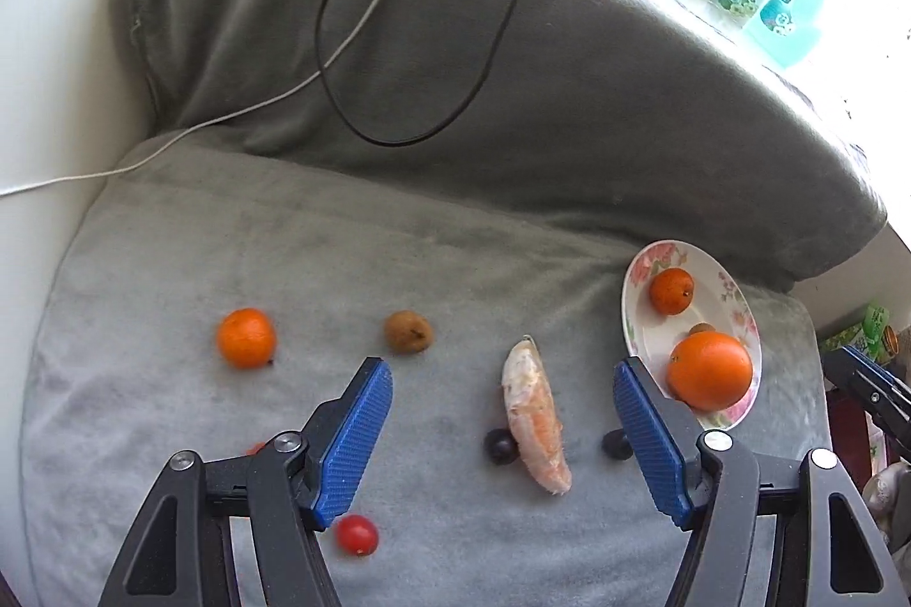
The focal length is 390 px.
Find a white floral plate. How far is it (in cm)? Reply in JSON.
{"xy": [718, 304], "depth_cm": 35.3}
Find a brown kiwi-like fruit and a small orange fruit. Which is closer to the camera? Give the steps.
Brown kiwi-like fruit: at (409, 332), depth ≈ 22.9 cm
Small orange fruit: at (246, 338), depth ≈ 18.4 cm
Compare the depths: 18.4 < 22.9
Closer to the camera: small orange fruit
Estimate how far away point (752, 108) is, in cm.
24.9
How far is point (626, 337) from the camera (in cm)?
27.3
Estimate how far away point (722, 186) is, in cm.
32.3
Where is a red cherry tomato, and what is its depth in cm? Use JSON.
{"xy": [356, 534], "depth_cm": 16.3}
